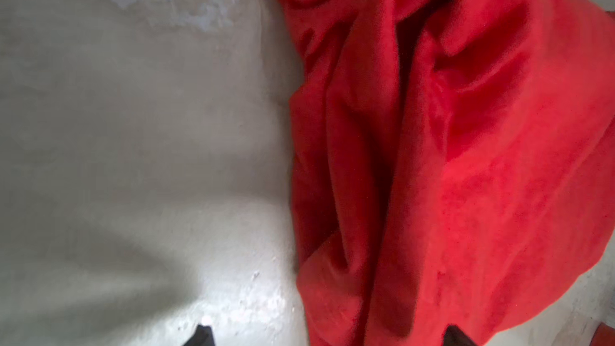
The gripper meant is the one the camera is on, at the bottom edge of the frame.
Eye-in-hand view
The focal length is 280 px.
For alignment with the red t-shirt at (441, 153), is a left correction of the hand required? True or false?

false

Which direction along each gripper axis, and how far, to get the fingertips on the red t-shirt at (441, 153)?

0.036 m to the right, 0.055 m up, 0.020 m forward

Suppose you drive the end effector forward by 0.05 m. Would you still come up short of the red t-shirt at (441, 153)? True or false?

false

